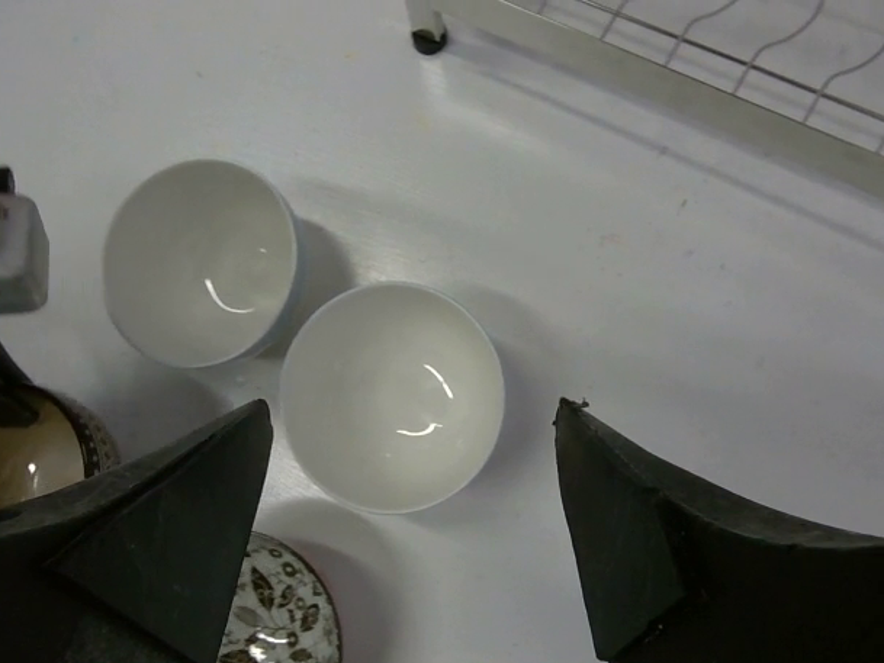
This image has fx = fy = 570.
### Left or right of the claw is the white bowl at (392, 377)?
left

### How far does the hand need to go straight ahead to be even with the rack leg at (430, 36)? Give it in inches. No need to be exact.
12 inches

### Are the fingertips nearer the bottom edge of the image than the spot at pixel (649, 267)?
yes

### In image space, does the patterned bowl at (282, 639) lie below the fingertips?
yes

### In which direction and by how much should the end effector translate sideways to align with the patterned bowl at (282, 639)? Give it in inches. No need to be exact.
left by 3 inches

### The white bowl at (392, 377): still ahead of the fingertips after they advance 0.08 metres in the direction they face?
yes

